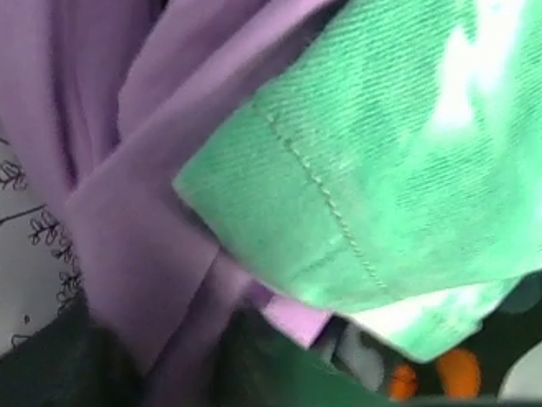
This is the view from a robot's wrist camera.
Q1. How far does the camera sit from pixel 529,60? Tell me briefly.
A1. It's 10.6 cm away.

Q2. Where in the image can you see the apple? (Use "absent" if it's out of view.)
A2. absent

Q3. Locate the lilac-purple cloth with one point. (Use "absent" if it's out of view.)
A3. 56,18

